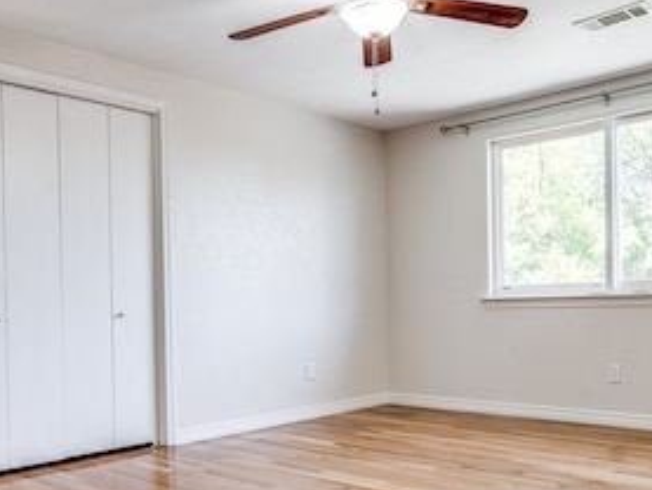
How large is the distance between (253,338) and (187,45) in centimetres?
195

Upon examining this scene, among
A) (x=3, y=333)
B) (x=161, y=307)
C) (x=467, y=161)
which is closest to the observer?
(x=3, y=333)

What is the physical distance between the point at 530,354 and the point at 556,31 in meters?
2.21

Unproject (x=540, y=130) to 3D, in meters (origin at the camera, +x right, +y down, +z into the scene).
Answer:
(1.51, -0.79, 4.94)

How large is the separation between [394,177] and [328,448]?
2.62m

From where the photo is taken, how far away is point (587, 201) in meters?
4.71

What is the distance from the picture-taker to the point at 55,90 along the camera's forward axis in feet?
12.8

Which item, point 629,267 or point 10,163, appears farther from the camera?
point 629,267

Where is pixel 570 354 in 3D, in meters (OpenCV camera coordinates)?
(1.67, 0.76, 4.64)

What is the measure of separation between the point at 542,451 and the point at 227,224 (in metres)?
2.44

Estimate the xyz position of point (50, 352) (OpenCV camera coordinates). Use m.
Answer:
(-1.51, 0.60, 3.78)

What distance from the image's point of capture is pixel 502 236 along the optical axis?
5187mm

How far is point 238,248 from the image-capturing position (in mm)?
4729

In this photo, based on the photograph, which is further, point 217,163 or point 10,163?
point 217,163

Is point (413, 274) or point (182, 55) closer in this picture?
point (182, 55)

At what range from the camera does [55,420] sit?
3.77 metres

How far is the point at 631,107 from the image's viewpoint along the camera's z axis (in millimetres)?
4462

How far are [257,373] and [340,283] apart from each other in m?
1.08

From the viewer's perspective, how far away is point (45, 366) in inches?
148

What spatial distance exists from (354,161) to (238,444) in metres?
2.51

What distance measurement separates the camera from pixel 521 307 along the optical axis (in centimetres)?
492

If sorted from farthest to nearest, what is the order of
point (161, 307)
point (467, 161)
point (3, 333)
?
point (467, 161)
point (161, 307)
point (3, 333)

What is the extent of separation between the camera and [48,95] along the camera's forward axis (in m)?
3.89
